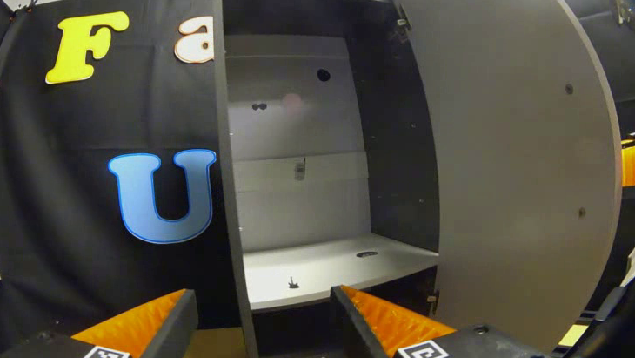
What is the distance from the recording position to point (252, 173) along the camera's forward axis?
596 millimetres

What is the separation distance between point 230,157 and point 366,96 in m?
0.464

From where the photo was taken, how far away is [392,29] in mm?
470

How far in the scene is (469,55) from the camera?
1.076 feet

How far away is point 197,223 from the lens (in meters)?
0.687

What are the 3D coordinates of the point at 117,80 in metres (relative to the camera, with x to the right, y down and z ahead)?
(-0.554, -0.317, 0.592)

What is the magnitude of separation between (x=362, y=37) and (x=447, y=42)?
29.9 centimetres

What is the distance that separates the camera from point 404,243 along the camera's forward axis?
572 millimetres

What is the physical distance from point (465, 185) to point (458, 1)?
315mm

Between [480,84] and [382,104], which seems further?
[382,104]

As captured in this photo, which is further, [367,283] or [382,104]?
[382,104]

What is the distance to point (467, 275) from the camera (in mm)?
384

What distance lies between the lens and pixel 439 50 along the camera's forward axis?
37.7 cm

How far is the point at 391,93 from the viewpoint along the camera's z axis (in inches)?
21.74

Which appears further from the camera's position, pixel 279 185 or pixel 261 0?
pixel 279 185

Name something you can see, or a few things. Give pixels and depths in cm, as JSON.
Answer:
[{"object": "shelf", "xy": [330, 266], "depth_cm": 48.9}, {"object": "cabinet", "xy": [302, 105], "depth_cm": 64.3}]

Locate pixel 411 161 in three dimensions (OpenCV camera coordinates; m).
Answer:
(0.188, -0.036, 0.527)

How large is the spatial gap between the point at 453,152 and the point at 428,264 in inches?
8.46
